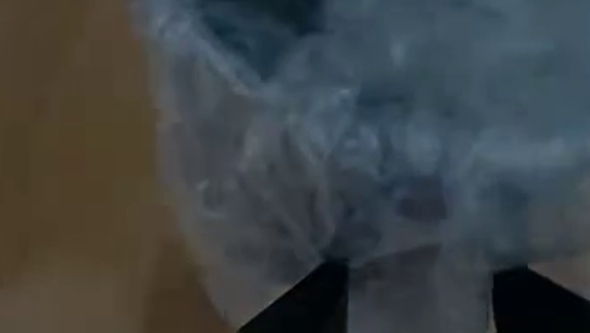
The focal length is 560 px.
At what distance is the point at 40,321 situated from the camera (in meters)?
0.15

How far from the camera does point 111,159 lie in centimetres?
18.4

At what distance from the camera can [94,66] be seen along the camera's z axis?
206 mm

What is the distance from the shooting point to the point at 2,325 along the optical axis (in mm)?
153

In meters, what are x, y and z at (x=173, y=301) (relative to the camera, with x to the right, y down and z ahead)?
(-0.033, 0.037, 0.159)

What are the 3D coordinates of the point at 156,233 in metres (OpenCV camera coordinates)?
(-0.040, 0.020, 0.170)

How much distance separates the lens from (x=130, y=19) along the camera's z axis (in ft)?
0.72

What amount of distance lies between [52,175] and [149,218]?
0.03 metres

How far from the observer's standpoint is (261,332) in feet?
0.24

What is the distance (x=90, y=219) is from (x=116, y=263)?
0.02 metres

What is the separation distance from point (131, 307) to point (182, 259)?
1.9 cm

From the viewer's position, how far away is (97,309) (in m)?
0.16

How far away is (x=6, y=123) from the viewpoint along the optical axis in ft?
0.62
